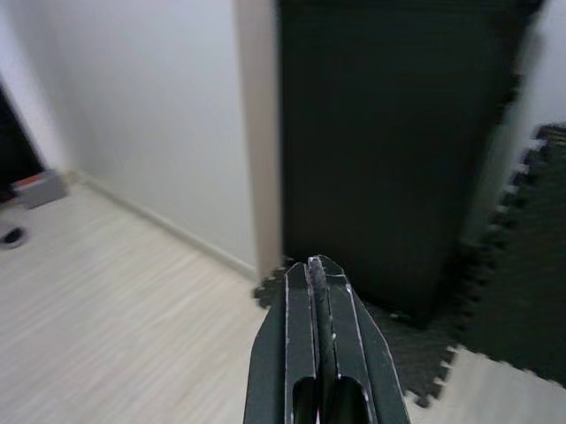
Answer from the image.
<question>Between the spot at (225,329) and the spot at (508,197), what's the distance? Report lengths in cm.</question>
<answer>79.8 centimeters.</answer>
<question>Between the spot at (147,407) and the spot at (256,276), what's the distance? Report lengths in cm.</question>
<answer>45.2 centimeters.</answer>
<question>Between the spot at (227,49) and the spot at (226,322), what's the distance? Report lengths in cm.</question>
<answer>72.1 centimeters.</answer>
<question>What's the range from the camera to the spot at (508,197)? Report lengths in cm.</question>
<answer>81.6 centimeters.</answer>
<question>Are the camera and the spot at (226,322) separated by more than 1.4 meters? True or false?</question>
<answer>False.</answer>
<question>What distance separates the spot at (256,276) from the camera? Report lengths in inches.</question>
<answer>44.4 inches.</answer>
